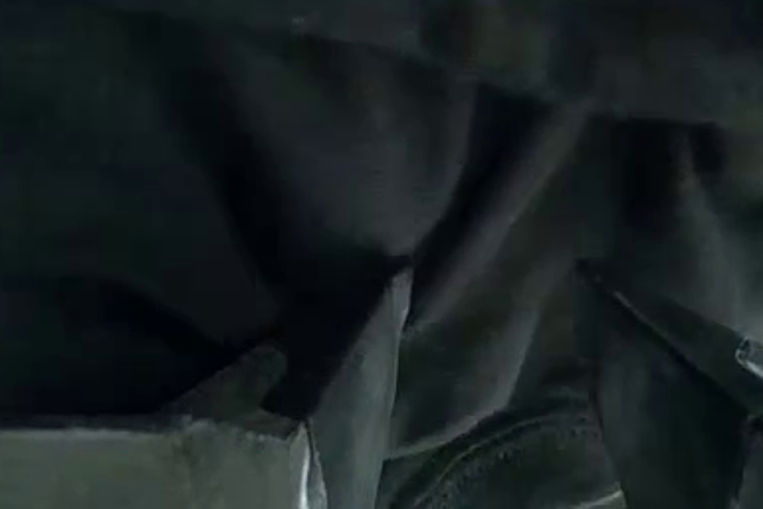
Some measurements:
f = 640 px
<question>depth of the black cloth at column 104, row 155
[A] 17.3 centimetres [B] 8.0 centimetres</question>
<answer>B</answer>
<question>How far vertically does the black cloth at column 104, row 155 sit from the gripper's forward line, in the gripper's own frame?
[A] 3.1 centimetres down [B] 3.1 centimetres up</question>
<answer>B</answer>
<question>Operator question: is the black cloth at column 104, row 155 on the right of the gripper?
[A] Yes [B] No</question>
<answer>B</answer>
